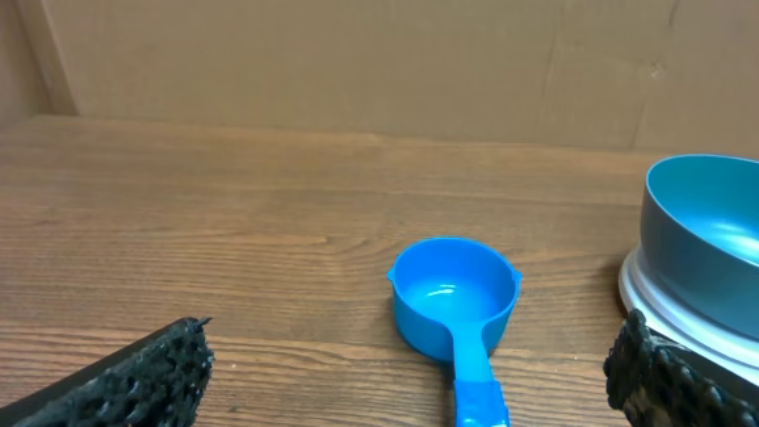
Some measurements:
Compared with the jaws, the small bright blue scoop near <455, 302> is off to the right.
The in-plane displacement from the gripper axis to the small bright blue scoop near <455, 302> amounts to 2.9 cm right and 15.1 cm down.
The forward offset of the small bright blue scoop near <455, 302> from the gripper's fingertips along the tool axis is 18.9 cm.
